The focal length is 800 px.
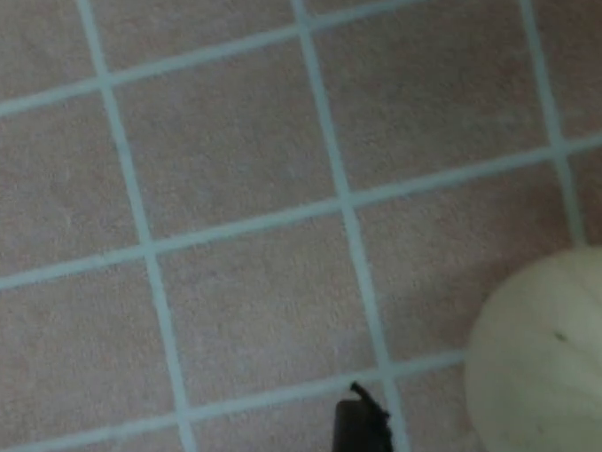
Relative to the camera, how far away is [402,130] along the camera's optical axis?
6.95 inches

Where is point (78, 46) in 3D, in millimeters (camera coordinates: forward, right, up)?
(181, -50, 40)

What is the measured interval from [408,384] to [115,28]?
102mm

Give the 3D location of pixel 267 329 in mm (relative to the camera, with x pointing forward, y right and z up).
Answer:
(178, -8, -23)

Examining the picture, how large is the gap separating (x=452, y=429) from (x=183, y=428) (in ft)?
0.197

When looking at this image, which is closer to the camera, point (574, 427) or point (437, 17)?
point (574, 427)

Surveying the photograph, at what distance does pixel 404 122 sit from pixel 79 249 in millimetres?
78

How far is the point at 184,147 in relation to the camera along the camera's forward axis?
179mm

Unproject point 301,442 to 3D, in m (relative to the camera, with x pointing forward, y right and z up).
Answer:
(0.177, 0.000, -0.048)

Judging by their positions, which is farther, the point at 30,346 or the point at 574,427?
the point at 30,346

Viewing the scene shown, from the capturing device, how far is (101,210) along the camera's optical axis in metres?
0.180

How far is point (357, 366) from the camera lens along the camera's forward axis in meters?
0.176

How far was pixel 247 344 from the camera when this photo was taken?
0.178 metres

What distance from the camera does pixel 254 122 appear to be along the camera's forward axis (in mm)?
178

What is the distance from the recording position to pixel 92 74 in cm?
18.0

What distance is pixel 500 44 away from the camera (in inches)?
6.91

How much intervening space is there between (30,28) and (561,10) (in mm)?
116

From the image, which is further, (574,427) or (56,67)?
(56,67)

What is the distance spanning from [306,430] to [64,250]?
0.068 m

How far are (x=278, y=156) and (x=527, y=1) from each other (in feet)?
0.204

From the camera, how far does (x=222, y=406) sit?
178 mm
